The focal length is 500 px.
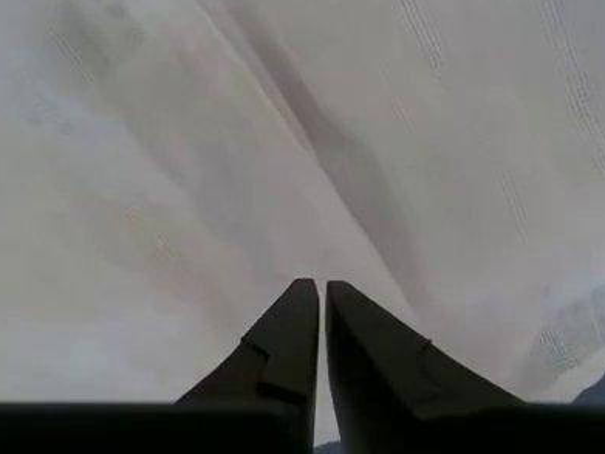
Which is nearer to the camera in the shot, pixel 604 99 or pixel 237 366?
pixel 237 366

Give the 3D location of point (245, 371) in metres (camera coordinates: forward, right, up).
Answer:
(0.065, -0.008, -0.019)

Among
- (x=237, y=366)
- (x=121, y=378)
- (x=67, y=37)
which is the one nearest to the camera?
(x=237, y=366)

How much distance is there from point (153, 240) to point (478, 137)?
0.104m

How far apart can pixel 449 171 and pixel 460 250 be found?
29 mm

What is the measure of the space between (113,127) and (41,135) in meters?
0.021

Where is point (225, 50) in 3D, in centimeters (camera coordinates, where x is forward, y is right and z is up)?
(13.4, -2.1, 4.8)

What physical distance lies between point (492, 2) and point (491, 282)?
3.52 inches

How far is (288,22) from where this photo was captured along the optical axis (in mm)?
133

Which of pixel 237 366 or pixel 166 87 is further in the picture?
pixel 166 87

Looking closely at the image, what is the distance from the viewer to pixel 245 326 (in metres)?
0.175

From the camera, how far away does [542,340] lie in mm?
188

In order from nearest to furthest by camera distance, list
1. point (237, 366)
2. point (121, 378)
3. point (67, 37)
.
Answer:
point (237, 366), point (67, 37), point (121, 378)

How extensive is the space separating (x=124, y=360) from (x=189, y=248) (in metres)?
0.052

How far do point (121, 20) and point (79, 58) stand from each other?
1.6 cm

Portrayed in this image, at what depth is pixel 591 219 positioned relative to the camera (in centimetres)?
16.8

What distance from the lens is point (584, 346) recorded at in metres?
0.191

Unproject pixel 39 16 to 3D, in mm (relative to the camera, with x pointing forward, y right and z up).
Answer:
(125, -69, 55)

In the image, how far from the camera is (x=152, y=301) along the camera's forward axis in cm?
16.7

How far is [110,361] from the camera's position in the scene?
0.176m

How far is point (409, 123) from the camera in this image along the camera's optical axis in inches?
5.83

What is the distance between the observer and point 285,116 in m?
0.144

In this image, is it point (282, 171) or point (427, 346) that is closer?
point (427, 346)
